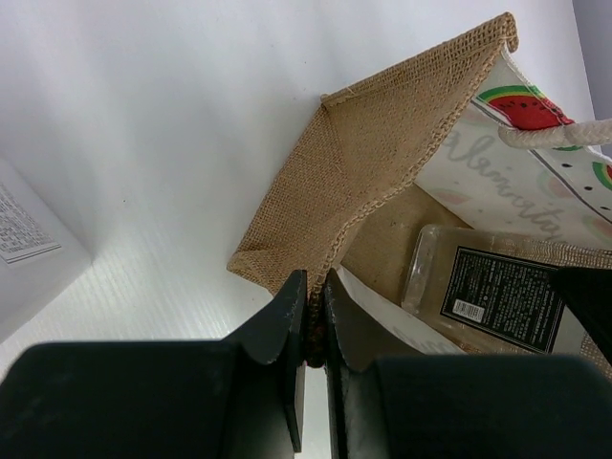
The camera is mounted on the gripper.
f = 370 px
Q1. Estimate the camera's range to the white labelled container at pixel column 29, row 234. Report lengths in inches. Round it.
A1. 5

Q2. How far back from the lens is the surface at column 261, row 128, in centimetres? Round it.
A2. 25

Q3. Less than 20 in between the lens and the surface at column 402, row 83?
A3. yes

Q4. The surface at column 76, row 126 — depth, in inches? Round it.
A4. 8

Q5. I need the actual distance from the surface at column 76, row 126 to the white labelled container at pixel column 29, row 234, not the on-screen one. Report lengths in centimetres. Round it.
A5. 9

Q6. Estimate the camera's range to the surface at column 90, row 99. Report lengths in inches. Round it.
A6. 8

